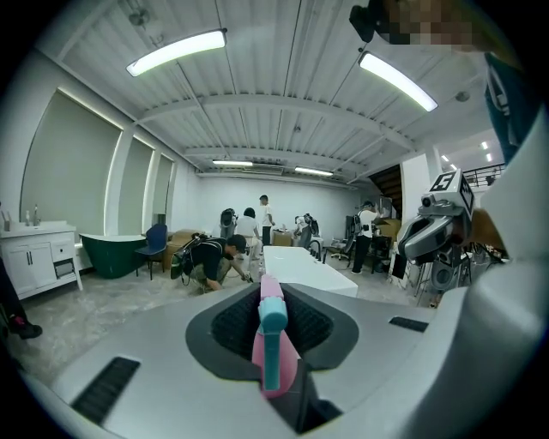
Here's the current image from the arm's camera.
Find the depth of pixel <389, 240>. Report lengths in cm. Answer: That's 256.5 cm.
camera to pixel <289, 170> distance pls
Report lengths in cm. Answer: 435.2 cm, roughly.
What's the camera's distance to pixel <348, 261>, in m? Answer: It's about 3.290 m away.
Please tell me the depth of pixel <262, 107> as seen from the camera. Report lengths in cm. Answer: Its depth is about 164.5 cm.
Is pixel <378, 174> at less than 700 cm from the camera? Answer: yes
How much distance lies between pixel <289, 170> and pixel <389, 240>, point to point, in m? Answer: It comes to 3.680 m.
